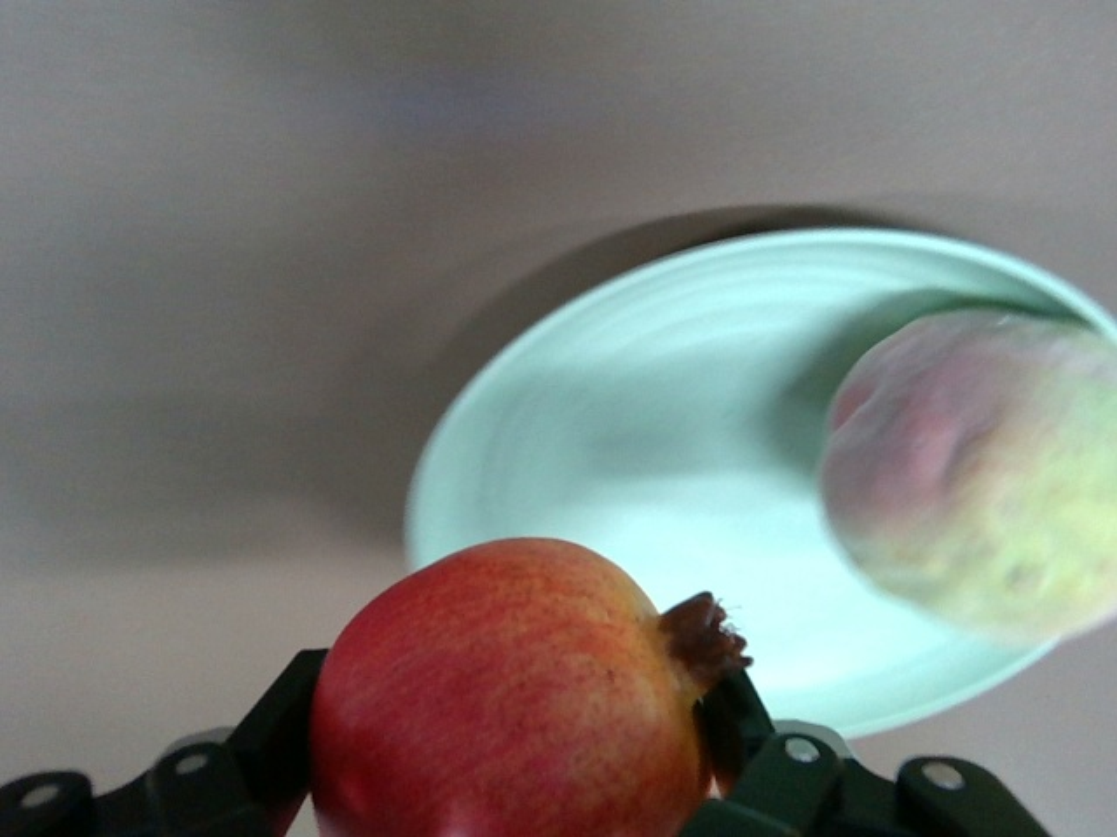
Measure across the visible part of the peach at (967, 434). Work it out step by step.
Physical span ≈ 7.6 cm
Endpoints: (967, 311), (967, 628)
Span in the image = 628 − 311 = 317 px
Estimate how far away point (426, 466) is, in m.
0.208
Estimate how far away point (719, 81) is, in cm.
15.8
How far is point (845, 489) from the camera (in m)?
0.162
